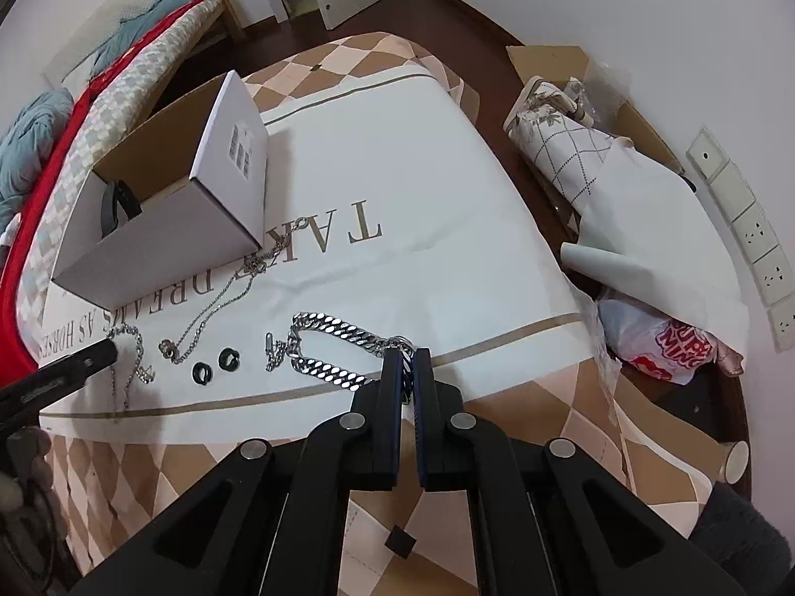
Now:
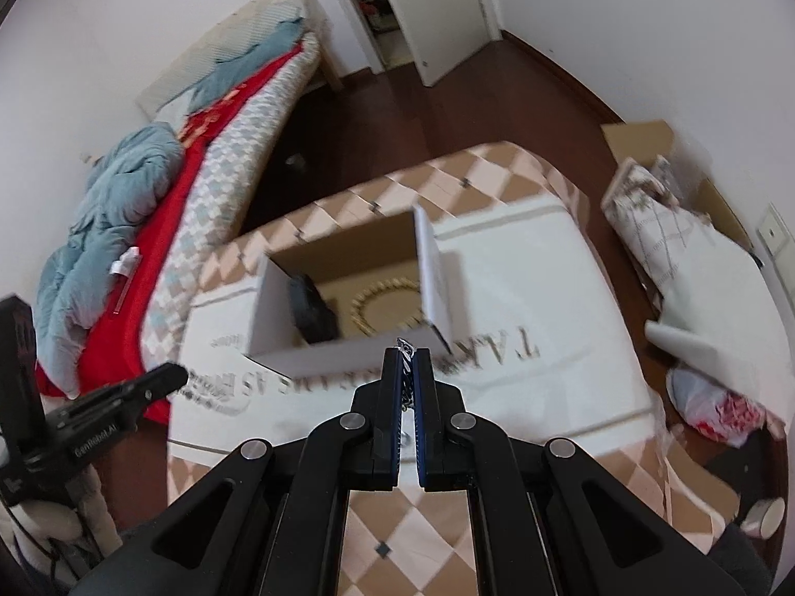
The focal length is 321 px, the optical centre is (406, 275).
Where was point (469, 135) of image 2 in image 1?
hidden
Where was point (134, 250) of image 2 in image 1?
[18, 217]
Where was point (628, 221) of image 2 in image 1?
[533, 135]
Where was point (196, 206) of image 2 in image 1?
[72, 158]
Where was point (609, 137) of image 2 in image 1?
[514, 59]
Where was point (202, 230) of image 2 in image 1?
[74, 181]
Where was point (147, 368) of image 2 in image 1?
[25, 338]
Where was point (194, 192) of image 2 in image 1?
[73, 145]
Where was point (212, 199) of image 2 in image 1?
[87, 148]
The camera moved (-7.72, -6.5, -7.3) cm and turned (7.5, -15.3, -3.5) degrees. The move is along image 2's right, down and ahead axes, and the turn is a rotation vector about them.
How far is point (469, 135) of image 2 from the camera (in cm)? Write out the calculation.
Same point in image 1: hidden, so can't triangulate
Depth: about 117.4 cm
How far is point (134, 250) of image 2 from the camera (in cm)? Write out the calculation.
Same point in image 1: (18, 217)
Lens distortion: too large to triangulate
Depth: about 55.9 cm
